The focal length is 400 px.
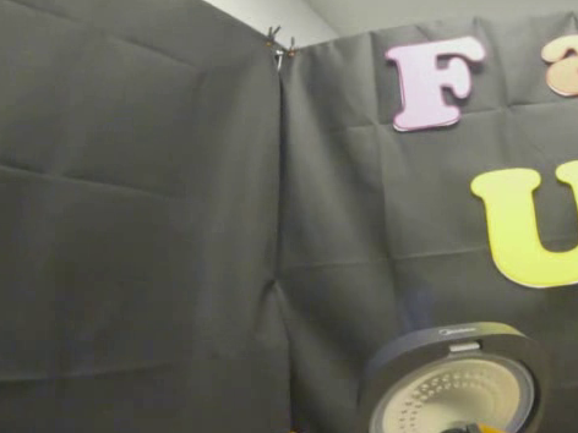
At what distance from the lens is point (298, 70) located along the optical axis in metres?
1.263

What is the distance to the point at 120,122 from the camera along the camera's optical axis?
0.786 metres

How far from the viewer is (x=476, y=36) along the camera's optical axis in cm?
98.9

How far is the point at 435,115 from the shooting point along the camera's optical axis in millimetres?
976

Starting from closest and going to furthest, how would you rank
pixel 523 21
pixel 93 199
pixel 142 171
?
pixel 93 199
pixel 142 171
pixel 523 21

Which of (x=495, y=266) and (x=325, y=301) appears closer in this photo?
(x=495, y=266)

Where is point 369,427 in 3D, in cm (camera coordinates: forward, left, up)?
(38.0, -7.8, -27.3)

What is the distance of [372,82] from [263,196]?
50.3cm

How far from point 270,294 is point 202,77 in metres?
0.688

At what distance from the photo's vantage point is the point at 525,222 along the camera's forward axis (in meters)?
0.768

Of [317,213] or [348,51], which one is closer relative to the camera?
[317,213]

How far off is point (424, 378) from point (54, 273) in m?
0.619

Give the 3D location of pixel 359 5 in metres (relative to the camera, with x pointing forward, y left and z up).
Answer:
(2.617, -0.435, 1.877)

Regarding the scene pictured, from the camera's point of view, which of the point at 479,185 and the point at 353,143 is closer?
the point at 479,185

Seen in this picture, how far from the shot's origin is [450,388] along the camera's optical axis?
1.263 feet

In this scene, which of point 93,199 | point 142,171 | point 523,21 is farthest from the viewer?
point 523,21

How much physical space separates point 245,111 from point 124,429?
962 mm

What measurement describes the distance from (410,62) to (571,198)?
0.657 m

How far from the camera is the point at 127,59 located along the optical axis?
2.694 ft

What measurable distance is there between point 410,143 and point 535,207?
0.380 metres

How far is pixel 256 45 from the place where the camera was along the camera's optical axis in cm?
123.4

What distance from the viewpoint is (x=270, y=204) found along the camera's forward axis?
43.35 inches

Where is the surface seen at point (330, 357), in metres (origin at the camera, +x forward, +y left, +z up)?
(0.932, -0.091, -0.407)
